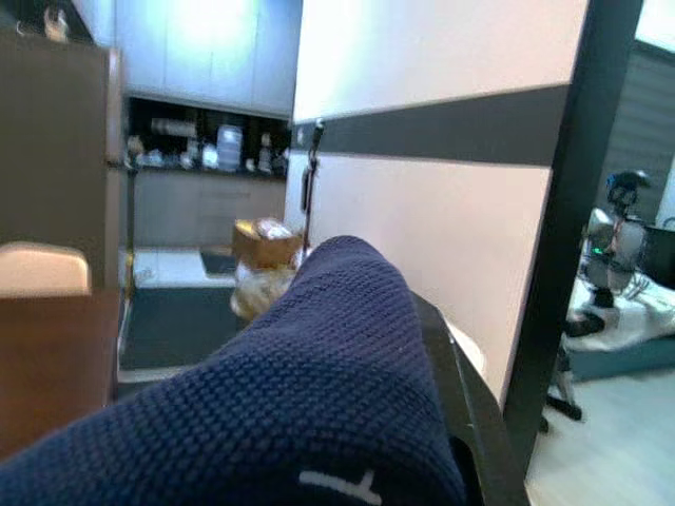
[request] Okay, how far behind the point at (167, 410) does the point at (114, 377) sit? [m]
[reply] 0.539 m farther.
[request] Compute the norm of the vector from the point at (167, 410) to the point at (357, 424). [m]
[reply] Somewhere around 0.031 m.
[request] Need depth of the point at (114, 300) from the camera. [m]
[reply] Depth: 0.865 m.
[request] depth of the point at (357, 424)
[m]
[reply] About 0.066 m from the camera.
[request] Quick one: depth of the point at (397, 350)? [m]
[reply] It's 0.066 m away.
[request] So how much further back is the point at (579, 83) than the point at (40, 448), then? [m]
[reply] It's 0.878 m farther away.
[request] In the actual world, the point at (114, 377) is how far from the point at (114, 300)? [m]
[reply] Roughly 0.301 m in a straight line.
